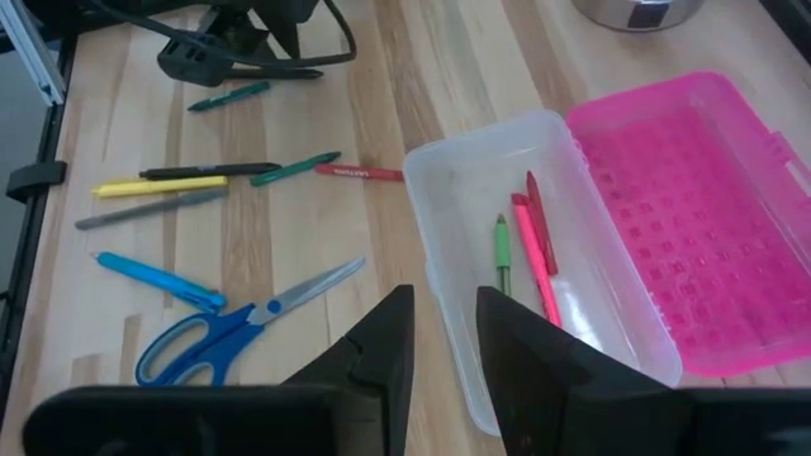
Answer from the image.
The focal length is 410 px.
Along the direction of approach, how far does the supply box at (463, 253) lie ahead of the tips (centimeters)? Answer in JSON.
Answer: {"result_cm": 20.5}
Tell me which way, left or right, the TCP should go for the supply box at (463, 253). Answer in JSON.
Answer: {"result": "right"}
